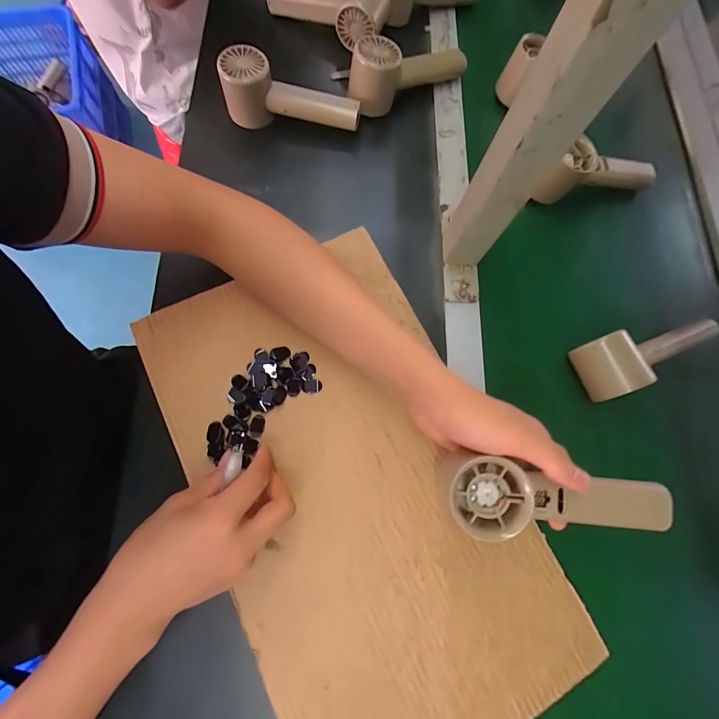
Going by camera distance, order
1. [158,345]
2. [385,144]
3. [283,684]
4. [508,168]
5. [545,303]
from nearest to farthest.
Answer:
[508,168], [283,684], [158,345], [385,144], [545,303]

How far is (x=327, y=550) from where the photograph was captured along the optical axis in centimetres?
32.4

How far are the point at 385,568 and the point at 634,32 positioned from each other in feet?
1.282

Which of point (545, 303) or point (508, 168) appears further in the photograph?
point (545, 303)

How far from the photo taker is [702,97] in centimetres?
50.1

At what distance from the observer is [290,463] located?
34.3 centimetres

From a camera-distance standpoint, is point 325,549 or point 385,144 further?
point 385,144

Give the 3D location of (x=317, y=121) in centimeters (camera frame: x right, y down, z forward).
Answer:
(-5.1, -28.6, 42.9)

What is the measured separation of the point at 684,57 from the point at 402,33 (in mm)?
381

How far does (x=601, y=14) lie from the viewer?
0.560ft

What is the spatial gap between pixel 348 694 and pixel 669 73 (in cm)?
83.8

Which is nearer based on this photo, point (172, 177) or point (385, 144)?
point (172, 177)

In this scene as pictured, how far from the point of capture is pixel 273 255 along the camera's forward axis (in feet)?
1.004

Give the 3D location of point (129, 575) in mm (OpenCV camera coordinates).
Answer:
(-153, 144, 238)

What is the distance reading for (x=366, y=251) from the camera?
39.9cm

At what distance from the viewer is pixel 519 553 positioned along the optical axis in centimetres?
32.3

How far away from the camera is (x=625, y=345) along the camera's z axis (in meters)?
0.337

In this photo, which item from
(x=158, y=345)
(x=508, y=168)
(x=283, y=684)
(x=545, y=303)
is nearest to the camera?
(x=508, y=168)

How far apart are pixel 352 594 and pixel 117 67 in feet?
2.873

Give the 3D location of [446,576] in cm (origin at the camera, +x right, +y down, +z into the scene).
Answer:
(7.7, 19.2, 31.6)

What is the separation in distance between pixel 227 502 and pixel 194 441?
0.362 ft

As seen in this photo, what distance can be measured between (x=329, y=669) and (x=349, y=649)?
0.85 inches

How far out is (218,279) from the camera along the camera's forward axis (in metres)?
0.383
